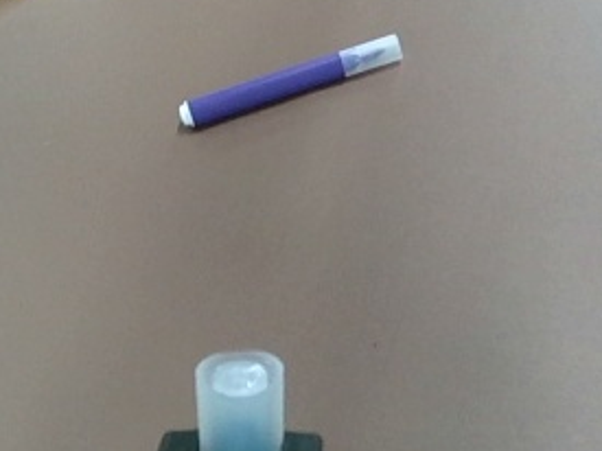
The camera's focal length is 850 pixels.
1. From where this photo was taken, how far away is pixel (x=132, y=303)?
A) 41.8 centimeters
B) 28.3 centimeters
A
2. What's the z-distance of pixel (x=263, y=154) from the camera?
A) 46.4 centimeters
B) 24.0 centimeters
A
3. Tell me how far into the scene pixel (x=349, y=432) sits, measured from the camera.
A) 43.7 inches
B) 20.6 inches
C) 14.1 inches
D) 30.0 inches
C
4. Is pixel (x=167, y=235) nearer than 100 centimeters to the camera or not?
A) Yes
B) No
A
